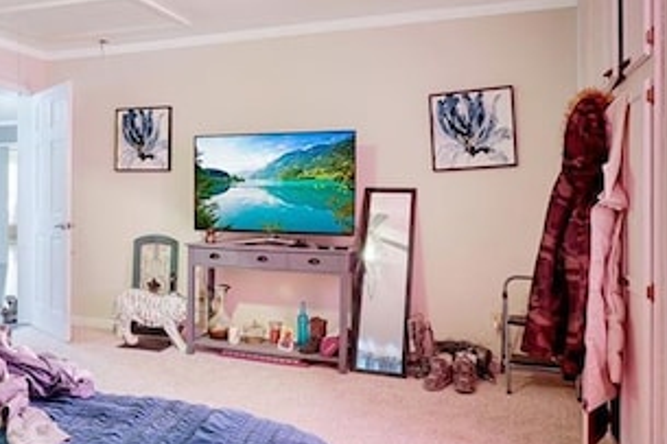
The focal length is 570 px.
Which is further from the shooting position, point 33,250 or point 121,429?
point 33,250

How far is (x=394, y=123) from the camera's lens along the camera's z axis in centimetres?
425

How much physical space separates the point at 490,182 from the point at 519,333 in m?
1.04

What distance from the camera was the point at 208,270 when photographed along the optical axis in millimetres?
4531

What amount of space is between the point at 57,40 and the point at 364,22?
8.43ft

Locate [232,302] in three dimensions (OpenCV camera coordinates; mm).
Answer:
(-838, 642, 4555)

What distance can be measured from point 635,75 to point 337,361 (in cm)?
252

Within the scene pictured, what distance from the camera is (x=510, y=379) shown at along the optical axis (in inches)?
148

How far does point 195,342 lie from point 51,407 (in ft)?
9.85

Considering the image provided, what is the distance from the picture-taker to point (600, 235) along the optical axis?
8.34 feet

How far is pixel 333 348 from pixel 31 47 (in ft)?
11.8

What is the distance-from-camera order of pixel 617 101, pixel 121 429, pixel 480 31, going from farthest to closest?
pixel 480 31
pixel 617 101
pixel 121 429

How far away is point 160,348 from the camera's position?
4283 mm

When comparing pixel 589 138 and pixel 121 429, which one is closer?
pixel 121 429

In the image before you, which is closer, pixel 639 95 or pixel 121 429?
pixel 121 429

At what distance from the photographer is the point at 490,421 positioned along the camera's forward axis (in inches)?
127

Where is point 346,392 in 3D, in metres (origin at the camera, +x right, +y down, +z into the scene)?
(0.05, 1.03, 3.58)

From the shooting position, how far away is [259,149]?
4266mm

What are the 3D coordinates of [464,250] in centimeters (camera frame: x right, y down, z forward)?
(88, 19, 417)

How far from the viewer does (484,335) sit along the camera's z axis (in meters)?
4.16

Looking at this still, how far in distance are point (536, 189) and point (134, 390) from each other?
293cm

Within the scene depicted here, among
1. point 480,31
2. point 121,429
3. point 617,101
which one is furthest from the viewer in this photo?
point 480,31

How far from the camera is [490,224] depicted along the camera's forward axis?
4122 millimetres
